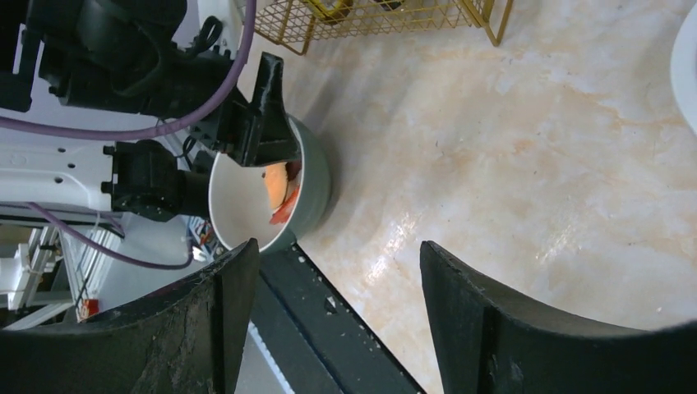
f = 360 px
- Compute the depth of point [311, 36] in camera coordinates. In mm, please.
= 454
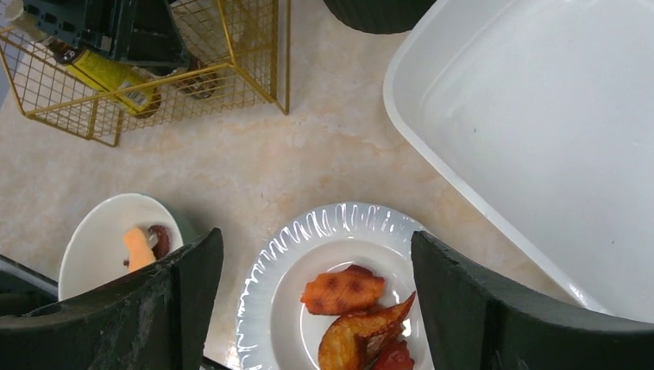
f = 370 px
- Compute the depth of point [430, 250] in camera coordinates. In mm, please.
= 124
